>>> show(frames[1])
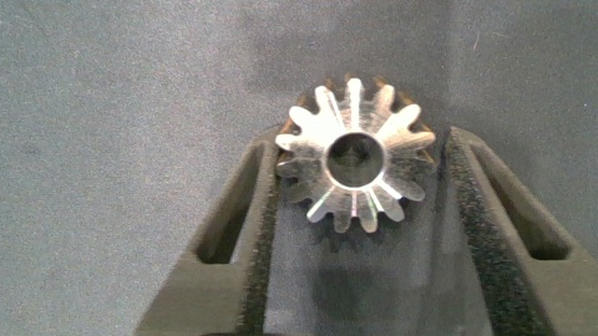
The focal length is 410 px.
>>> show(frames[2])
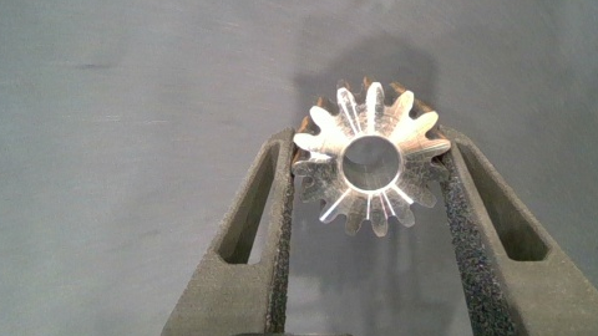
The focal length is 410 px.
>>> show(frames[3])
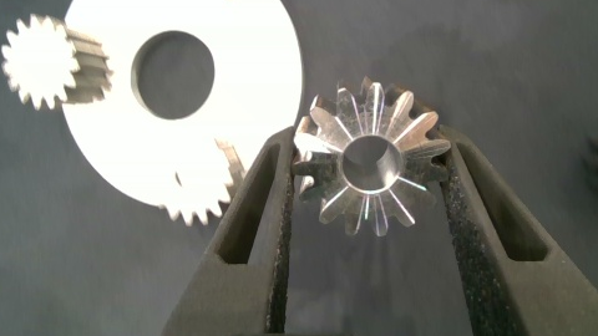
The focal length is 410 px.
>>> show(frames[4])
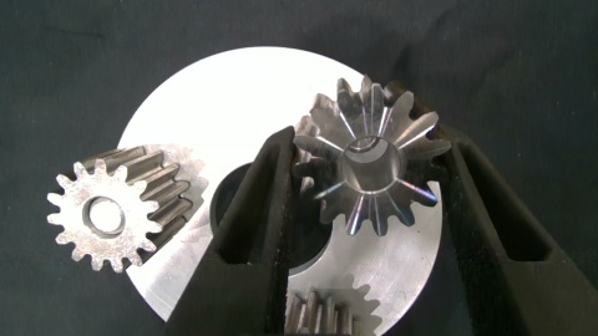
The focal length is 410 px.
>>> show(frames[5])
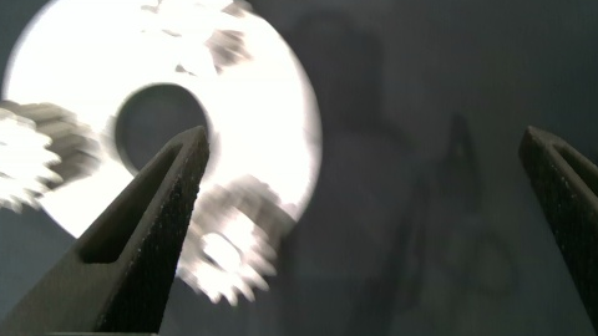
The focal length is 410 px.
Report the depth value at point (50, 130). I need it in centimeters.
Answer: 17.6 cm
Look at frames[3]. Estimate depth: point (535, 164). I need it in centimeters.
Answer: 18.7 cm
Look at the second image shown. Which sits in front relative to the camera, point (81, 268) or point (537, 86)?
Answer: point (537, 86)
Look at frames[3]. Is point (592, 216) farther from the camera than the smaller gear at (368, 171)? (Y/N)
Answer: Y
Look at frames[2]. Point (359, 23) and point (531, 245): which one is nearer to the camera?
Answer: point (531, 245)
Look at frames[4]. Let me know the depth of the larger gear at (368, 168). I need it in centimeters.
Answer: 10.3 cm
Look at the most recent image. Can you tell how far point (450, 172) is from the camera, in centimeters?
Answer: 19.3 cm
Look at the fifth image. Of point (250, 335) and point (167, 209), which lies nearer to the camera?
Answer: point (167, 209)
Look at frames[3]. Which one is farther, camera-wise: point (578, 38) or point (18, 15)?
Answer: point (18, 15)
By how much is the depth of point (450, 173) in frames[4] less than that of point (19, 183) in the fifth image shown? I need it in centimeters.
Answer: 7.0 cm
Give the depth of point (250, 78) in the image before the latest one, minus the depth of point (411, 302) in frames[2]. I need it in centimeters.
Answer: -3.6 cm
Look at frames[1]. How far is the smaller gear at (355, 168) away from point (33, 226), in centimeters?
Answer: 11.5 cm
